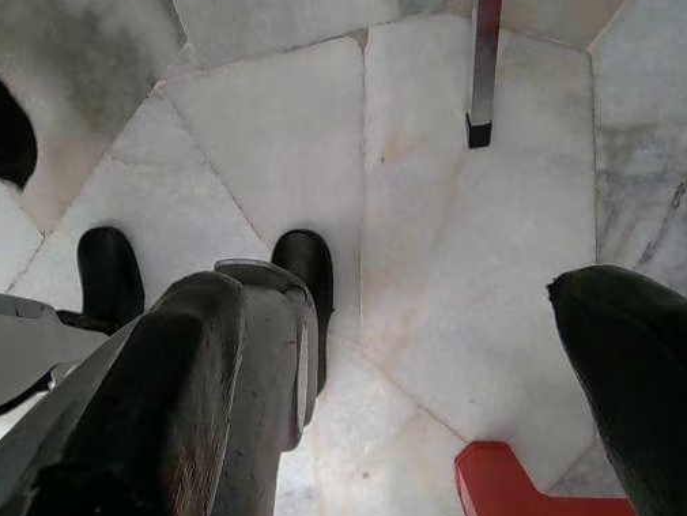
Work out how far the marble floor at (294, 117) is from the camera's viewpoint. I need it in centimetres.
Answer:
roughly 60.6 cm
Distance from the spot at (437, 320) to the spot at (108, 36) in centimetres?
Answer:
roughly 49.7 cm
